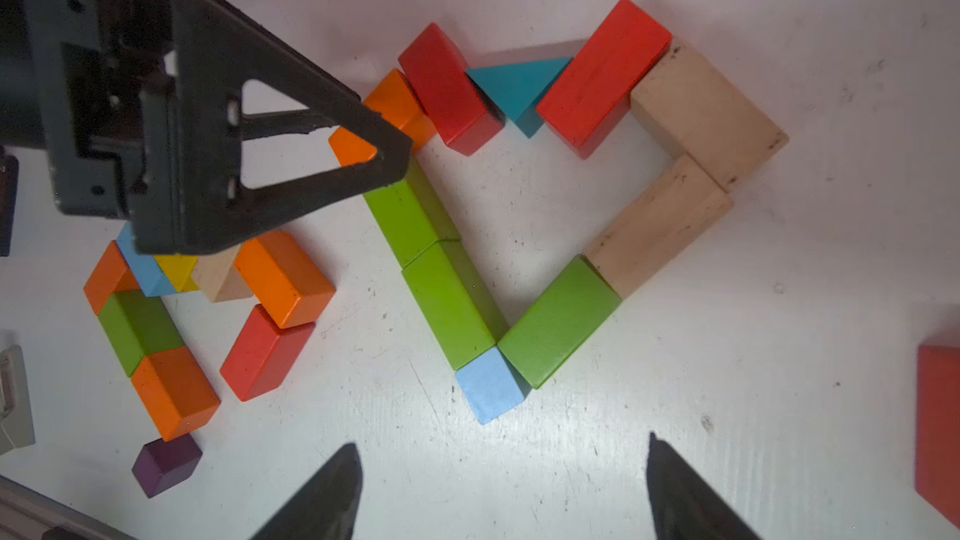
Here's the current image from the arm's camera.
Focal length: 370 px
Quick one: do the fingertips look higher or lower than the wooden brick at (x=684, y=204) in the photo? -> The fingertips are lower in the photo.
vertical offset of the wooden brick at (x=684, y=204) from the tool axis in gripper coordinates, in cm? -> The gripper's vertical error to the wooden brick at (x=684, y=204), expressed in its own frame, is 3.2 cm up.
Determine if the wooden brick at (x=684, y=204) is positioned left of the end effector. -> No.
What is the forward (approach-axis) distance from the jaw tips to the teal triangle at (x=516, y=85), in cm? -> 14.3 cm in the pointing direction.
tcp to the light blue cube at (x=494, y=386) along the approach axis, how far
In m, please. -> Approx. 0.085 m.
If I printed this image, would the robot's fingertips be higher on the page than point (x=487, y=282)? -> No.
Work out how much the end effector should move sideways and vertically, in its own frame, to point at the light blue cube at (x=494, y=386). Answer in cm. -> Shift 0.9 cm to the left and 6.0 cm down.
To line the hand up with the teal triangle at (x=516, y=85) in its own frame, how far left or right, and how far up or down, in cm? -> To line the gripper up with the teal triangle at (x=516, y=85) in its own frame, it should move 0.2 cm to the right and 7.5 cm up.
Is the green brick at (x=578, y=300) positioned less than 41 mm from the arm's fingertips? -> No.
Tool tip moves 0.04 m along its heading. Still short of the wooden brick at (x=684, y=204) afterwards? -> Yes.
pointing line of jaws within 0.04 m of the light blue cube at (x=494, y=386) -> No.
